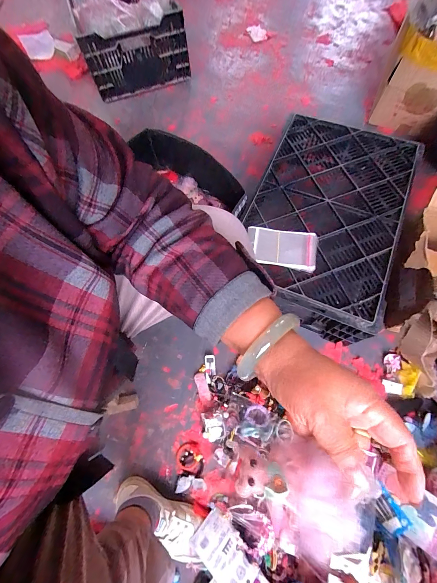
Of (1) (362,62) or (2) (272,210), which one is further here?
(1) (362,62)

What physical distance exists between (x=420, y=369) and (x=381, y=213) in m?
0.407

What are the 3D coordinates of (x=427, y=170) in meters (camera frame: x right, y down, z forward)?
(0.694, -0.400, 0.895)

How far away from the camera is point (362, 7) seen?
131.4 cm

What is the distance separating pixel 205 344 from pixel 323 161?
2.058 feet

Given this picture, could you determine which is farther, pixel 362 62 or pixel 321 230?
pixel 362 62

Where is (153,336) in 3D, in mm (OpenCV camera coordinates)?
(-191, 130, 794)

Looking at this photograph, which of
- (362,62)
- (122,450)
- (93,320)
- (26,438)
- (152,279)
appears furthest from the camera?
(362,62)

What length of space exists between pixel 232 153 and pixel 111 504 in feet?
3.822

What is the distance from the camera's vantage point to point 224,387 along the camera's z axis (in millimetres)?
710

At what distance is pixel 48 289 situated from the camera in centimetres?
21.2

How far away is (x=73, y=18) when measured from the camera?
1145 millimetres

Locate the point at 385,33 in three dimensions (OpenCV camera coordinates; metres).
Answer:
(0.709, -1.094, 1.141)

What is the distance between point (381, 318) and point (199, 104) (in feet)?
3.810

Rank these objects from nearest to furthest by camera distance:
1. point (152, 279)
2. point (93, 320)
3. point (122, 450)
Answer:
point (93, 320) → point (152, 279) → point (122, 450)

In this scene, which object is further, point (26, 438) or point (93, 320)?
point (93, 320)

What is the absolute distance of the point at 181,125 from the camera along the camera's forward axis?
3.824 ft

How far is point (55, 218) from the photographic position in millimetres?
201

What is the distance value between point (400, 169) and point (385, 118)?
397 mm

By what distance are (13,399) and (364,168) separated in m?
0.899

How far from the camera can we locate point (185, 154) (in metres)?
0.820

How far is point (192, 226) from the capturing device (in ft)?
0.898

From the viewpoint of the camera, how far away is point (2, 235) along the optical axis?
0.179 m
